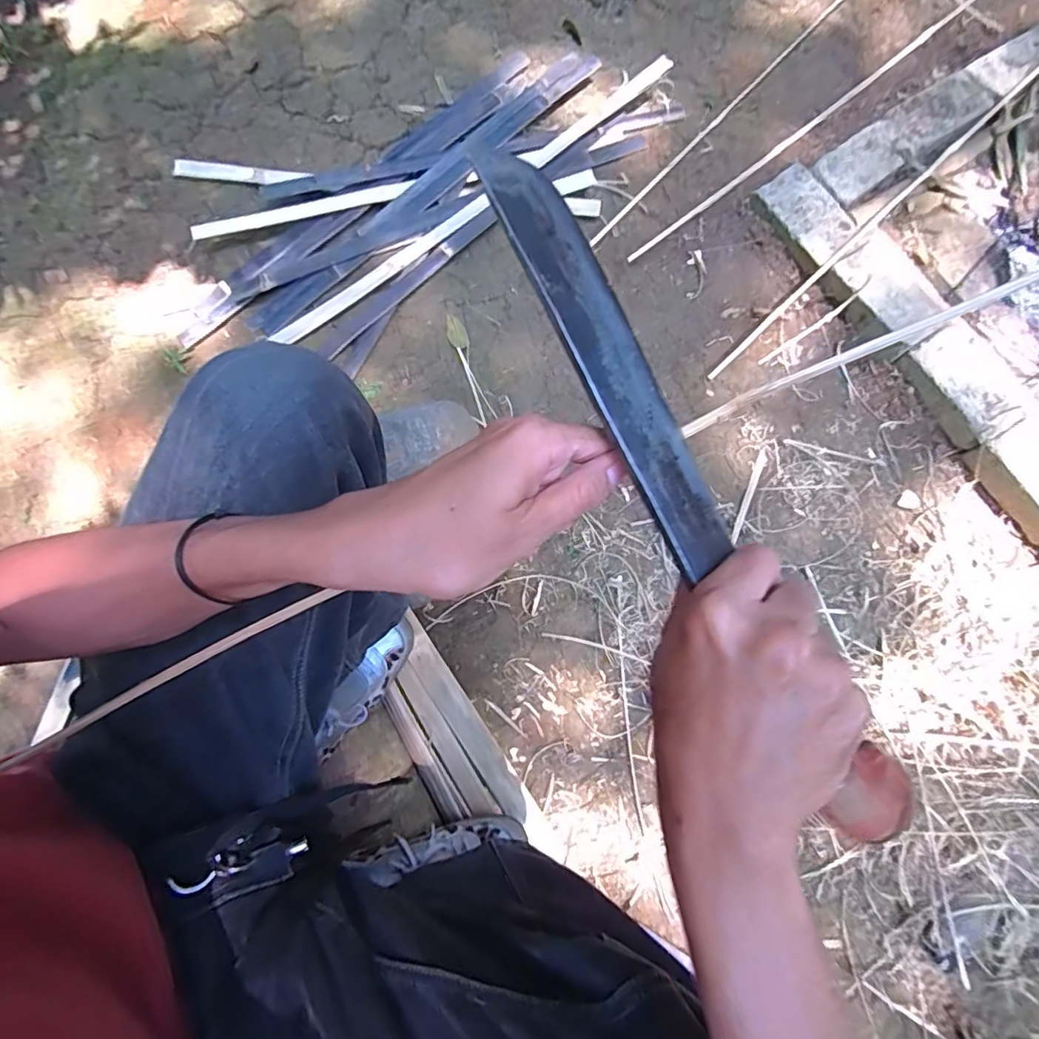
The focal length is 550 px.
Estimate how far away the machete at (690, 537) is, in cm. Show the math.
Edges: (479, 149), (888, 837)
Physical span ≈ 34.4 cm
Apparent span = √((888 − 479)² + (837 − 149)²) = 800 px
Distance from the camera = focal length × physical span ÷ apparent span = 550 × 34.4 ÷ 800 = 23.6 cm
